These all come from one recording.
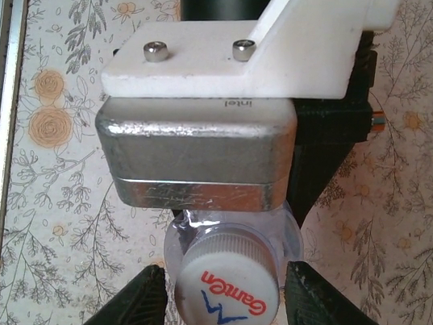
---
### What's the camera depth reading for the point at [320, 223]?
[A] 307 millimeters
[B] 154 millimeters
A

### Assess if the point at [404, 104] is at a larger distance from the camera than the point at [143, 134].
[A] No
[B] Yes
B

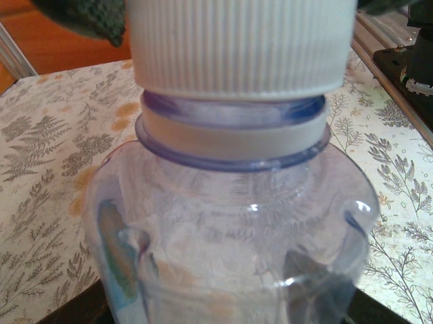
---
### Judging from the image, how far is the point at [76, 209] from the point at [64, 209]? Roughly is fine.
16 millimeters.

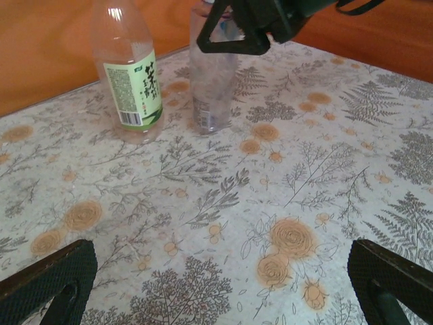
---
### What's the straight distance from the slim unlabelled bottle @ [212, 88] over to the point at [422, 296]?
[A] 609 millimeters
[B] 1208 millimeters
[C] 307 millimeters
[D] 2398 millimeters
C

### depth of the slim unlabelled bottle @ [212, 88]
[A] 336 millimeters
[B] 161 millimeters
A

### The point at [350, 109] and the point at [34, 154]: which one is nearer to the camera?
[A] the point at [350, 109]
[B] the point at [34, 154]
B

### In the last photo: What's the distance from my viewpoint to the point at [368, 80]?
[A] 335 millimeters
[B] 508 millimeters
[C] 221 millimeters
B

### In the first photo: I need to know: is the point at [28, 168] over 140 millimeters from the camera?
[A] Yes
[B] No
A

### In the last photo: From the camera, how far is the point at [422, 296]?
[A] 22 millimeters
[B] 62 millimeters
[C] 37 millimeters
B

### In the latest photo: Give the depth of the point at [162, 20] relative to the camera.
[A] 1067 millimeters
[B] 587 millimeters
B

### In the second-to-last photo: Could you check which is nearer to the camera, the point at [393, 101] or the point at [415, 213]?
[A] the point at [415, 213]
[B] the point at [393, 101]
A

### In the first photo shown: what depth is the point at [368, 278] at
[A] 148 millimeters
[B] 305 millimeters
B

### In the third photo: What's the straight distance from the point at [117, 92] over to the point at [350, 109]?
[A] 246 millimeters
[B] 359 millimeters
B

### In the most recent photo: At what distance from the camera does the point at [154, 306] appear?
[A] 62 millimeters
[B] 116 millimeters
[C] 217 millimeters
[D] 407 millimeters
C

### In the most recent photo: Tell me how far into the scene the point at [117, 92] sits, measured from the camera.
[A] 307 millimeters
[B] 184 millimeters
A

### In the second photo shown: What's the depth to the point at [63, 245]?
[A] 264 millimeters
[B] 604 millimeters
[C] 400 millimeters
A

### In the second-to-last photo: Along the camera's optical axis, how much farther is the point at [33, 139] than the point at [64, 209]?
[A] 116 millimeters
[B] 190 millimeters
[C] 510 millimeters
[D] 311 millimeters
A

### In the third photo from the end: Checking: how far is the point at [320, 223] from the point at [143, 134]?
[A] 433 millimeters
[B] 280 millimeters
B

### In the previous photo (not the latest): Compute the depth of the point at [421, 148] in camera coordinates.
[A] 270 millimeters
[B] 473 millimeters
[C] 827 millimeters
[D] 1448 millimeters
A

